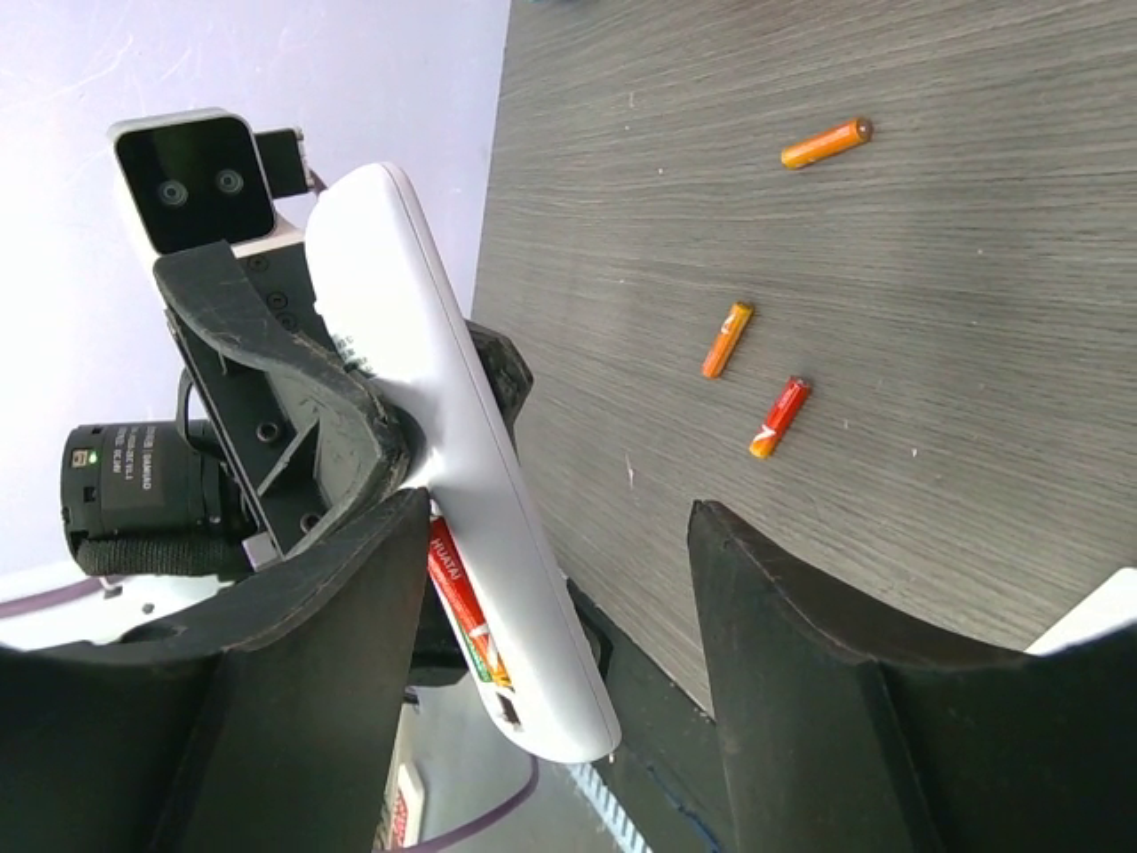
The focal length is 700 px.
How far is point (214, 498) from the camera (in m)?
0.26
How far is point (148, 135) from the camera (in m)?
0.21
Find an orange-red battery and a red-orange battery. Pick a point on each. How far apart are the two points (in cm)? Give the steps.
Orange-red battery: pixel (448, 569), depth ≈ 15.1 cm
Red-orange battery: pixel (795, 391), depth ≈ 31.5 cm
Gap across the image ≈ 13.6 cm
Depth gap = 31.5 − 15.1 = 16.4 cm
Distance = √(gap across the image² + depth gap²) = √(13.6² + 16.4²) = 21.3 cm
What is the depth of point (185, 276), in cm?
19.7
